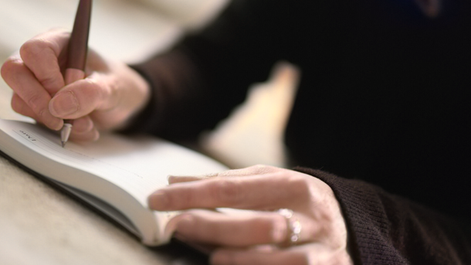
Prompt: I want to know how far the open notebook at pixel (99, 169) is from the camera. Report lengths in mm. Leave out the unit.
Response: 298

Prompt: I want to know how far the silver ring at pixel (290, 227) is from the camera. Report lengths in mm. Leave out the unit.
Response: 256

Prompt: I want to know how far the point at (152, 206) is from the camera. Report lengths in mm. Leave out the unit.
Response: 256

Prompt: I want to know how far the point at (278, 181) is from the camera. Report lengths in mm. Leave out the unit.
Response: 270

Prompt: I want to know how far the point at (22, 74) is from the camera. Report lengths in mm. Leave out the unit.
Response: 359

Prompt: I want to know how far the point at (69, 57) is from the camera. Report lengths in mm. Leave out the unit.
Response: 371

